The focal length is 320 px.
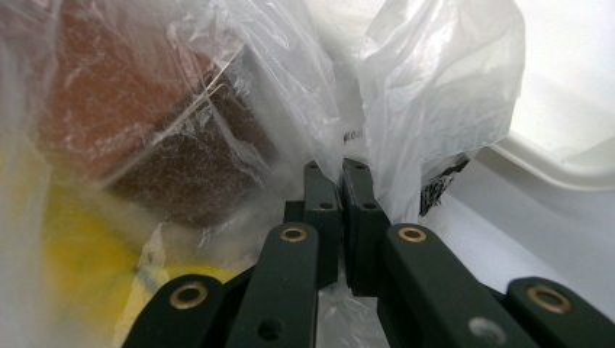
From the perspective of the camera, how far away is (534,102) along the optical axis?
12.5 centimetres

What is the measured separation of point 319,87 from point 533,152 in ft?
0.216

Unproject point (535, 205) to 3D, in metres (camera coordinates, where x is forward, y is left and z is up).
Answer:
(0.108, -0.079, -0.011)

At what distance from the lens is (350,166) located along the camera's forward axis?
3.61 inches

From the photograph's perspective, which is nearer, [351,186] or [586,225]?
[351,186]

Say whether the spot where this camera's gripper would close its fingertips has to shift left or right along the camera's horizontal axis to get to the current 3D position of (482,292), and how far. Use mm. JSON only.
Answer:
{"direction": "right", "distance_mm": 21}

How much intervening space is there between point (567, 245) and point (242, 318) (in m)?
0.108

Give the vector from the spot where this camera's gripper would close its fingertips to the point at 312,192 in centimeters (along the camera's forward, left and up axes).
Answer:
(-2.7, 0.7, 0.2)

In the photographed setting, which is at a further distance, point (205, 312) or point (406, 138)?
point (406, 138)

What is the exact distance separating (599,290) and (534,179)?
38mm

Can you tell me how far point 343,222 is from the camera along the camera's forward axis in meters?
0.086

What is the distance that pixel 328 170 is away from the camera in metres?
0.094

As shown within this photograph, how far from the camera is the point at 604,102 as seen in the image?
0.400 feet

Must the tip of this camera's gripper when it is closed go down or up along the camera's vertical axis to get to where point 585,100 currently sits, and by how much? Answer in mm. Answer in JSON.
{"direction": "up", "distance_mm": 35}

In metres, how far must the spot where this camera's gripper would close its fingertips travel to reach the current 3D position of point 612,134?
0.107

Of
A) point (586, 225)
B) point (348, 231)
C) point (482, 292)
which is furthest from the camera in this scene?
point (586, 225)

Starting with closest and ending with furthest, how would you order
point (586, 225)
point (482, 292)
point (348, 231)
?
point (482, 292) → point (348, 231) → point (586, 225)

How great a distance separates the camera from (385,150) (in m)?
0.092

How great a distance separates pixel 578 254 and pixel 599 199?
2.3cm

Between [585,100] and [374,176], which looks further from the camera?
[585,100]

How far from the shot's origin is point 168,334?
0.049 meters

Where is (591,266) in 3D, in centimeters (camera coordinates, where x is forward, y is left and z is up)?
(9.9, -8.9, -2.9)

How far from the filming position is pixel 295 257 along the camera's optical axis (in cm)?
6.3

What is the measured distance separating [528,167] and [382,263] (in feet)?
0.182

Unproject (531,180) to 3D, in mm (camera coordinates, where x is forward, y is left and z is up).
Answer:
(111, -80, -2)

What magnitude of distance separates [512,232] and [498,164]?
0.025 meters

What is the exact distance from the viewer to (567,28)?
5.44 inches
